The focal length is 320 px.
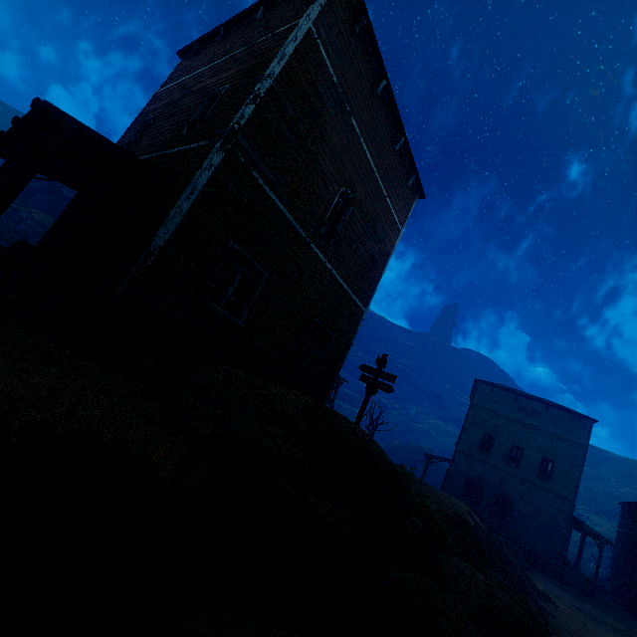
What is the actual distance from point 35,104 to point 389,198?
1038 cm

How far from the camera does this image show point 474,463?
82.8ft

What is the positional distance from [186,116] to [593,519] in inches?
2777

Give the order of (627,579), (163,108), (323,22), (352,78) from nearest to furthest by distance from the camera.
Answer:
(323,22), (352,78), (163,108), (627,579)

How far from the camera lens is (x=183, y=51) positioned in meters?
12.8

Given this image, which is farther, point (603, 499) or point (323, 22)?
point (603, 499)

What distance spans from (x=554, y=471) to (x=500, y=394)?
20.4ft

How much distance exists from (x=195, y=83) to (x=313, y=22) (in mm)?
4446

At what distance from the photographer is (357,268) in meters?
11.7

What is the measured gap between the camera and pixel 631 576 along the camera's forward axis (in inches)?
853

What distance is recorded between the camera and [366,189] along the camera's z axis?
11.1 meters

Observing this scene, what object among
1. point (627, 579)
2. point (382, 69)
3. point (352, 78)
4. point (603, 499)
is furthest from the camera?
point (603, 499)

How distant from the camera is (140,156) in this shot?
946 centimetres

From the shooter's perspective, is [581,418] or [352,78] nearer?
[352,78]

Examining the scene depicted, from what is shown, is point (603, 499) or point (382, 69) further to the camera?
point (603, 499)

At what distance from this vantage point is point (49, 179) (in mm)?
10781

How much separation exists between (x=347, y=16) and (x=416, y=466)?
184 feet

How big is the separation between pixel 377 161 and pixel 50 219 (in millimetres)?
28883

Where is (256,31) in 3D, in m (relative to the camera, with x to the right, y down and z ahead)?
(-1.85, -8.55, 9.48)

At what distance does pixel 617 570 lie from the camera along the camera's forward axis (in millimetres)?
24656

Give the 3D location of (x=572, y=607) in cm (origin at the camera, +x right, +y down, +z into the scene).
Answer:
(1186, 1348, 1485)

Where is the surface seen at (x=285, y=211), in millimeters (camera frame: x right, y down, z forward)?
(-885, -2840, 8453)

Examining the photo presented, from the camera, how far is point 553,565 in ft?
70.5
